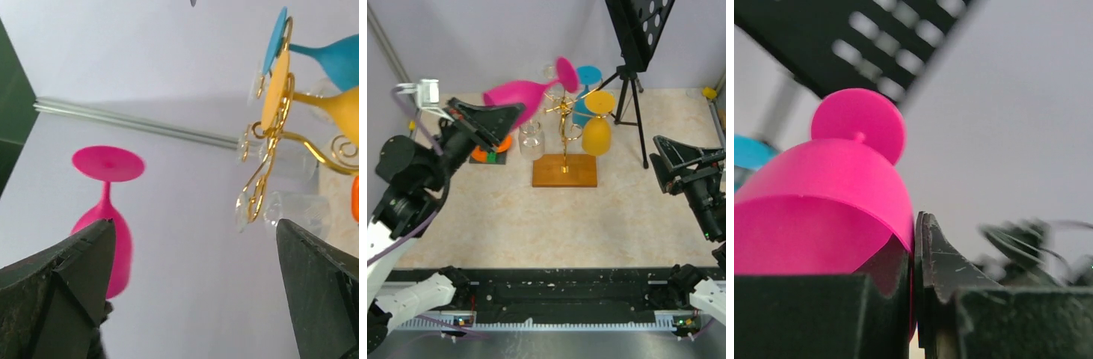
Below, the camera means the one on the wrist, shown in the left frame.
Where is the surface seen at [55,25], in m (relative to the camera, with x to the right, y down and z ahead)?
(-0.295, -0.369, 0.795)

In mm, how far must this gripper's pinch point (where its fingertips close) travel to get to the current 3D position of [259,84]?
353

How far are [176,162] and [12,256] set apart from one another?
0.531m

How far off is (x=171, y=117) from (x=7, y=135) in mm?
1058

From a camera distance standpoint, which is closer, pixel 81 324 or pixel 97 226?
pixel 81 324

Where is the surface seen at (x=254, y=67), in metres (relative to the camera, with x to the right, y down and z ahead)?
(0.186, -0.275, 0.786)

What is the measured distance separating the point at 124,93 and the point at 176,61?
0.718 feet

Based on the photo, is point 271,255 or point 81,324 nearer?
point 81,324

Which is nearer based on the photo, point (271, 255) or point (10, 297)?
point (10, 297)

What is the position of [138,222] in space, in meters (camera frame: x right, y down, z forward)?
(-0.118, 0.125, 0.949)

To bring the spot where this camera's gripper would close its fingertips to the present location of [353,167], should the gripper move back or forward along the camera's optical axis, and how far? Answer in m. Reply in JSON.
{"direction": "forward", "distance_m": 0.225}

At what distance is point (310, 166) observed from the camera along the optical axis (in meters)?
1.060

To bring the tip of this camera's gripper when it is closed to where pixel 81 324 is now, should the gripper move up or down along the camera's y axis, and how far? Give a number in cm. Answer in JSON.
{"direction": "down", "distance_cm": 2.7}

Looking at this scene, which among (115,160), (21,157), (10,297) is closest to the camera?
(10,297)

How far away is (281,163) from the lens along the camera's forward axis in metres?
1.065

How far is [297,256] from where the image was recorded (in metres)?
0.115

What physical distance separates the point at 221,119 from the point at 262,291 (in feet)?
1.700

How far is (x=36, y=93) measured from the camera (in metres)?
1.055

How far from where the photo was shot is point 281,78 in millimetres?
281

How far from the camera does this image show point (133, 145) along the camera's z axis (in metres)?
1.051

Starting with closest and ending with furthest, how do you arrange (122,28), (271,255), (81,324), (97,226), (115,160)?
(81,324) → (97,226) → (115,160) → (122,28) → (271,255)

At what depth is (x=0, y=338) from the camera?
0.067 m

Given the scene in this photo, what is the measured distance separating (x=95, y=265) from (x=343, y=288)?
0.279 ft

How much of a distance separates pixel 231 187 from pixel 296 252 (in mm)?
908

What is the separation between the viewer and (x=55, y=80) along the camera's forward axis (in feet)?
3.219

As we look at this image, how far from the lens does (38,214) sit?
940 mm

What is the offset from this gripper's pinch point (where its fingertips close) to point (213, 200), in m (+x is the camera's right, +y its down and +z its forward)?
(0.100, 0.044, 0.845)
